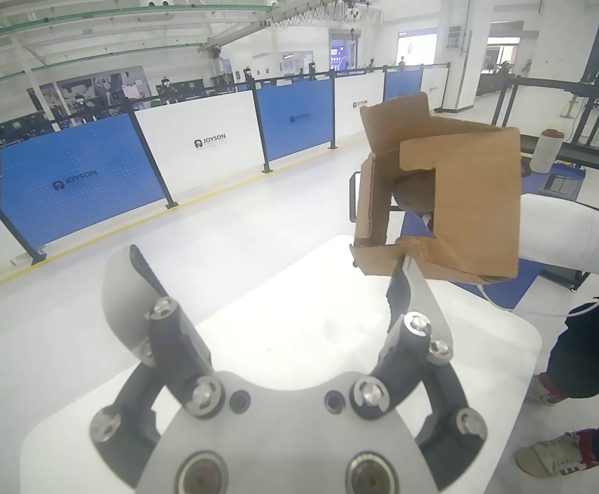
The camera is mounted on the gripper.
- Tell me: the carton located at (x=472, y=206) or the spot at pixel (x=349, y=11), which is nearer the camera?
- the carton located at (x=472, y=206)
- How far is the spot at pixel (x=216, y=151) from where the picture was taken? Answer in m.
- 2.96 m
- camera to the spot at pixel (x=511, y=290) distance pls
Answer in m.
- 0.60 m
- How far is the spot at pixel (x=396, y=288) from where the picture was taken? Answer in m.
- 0.11 m
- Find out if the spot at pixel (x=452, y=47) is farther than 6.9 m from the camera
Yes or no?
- no
